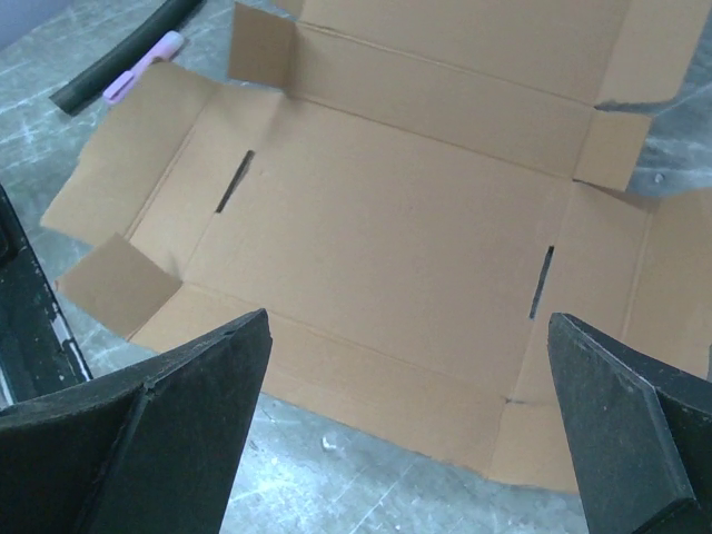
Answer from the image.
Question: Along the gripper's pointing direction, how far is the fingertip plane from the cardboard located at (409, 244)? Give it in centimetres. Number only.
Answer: 18.0

